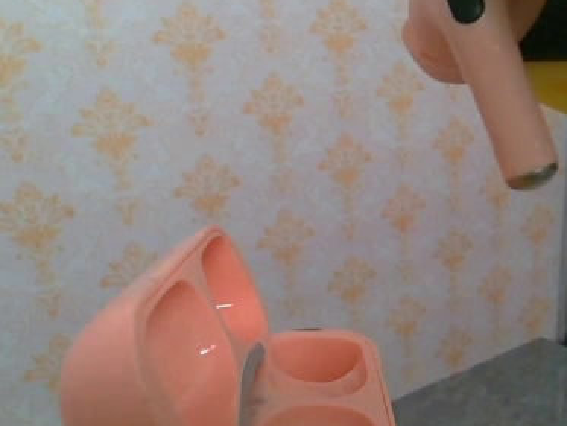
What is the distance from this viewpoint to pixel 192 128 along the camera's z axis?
505 millimetres

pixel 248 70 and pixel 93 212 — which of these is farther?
pixel 248 70

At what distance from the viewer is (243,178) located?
53.6 cm

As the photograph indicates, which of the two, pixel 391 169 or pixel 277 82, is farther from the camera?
pixel 391 169

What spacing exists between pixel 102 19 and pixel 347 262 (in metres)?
0.316

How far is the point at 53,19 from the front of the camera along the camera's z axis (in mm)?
442

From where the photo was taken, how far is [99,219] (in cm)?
48.3

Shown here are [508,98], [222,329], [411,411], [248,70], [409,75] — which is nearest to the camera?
[508,98]

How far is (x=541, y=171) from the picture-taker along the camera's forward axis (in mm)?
60

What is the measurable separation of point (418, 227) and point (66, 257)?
1.182 feet

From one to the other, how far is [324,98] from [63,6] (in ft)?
0.760

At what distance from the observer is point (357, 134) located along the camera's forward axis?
0.584 m

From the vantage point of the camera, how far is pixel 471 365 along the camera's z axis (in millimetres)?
729

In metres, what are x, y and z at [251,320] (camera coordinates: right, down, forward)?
(-0.005, 0.018, 0.099)

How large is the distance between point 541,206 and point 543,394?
0.758ft

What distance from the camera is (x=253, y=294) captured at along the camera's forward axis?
0.337 ft

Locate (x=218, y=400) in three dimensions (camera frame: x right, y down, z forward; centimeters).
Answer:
(-0.8, 2.3, 7.1)
